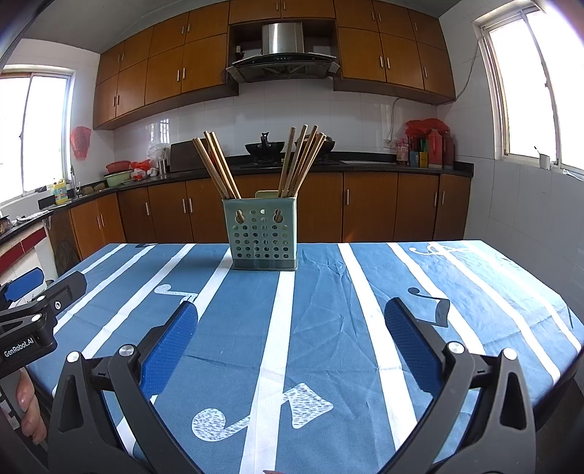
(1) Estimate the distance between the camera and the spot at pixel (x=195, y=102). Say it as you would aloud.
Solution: one hundred seventy-four centimetres
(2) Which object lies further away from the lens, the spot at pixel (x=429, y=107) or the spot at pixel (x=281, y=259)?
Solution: the spot at pixel (x=429, y=107)
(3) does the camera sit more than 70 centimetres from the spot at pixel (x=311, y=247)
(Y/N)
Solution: N
